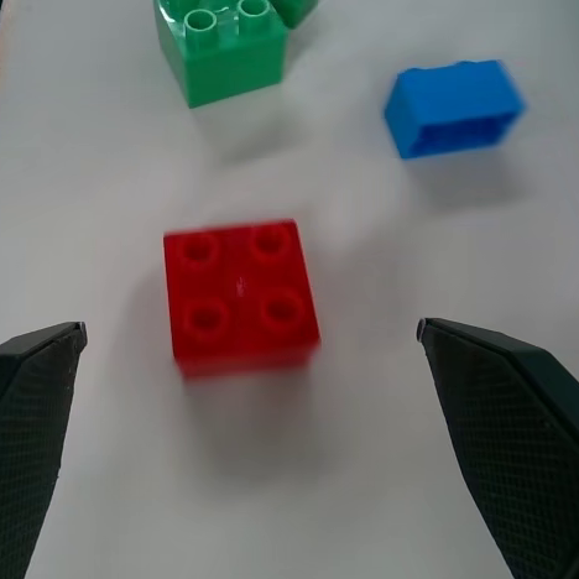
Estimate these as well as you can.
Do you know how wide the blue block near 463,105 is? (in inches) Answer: 1.0 inches.
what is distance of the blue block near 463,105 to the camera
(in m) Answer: 0.138 metres.
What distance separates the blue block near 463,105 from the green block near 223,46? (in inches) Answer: 2.8 inches.
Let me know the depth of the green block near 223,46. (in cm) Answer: 14.2 centimetres.
